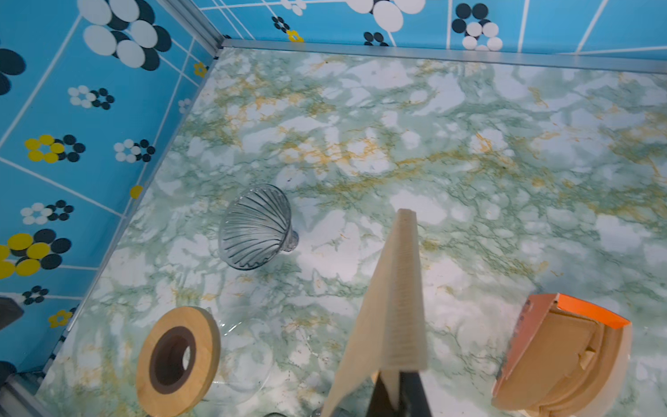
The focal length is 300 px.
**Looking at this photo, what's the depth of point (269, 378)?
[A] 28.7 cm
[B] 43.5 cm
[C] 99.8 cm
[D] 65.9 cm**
B

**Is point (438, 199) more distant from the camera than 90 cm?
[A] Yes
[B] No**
B

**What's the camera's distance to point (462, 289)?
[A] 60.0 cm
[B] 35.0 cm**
B

